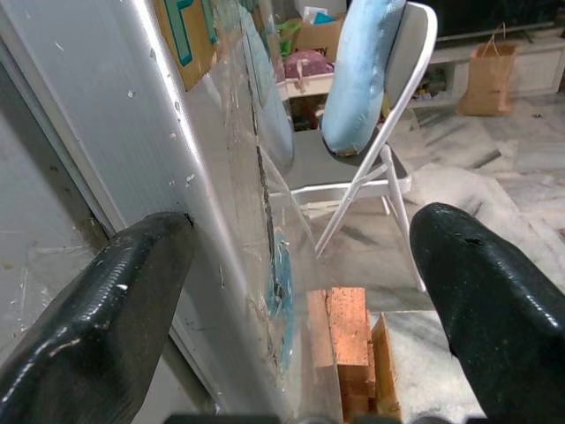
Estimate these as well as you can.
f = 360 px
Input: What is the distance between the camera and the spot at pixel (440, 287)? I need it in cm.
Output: about 8.7 centimeters
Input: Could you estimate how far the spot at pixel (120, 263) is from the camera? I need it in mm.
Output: about 69 millimeters
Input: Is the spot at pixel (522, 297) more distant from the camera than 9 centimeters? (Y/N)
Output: N
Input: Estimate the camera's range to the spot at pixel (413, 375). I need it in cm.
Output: about 89.7 centimeters
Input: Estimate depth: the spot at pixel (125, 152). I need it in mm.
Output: about 90 millimeters
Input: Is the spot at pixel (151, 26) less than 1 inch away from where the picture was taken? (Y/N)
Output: N
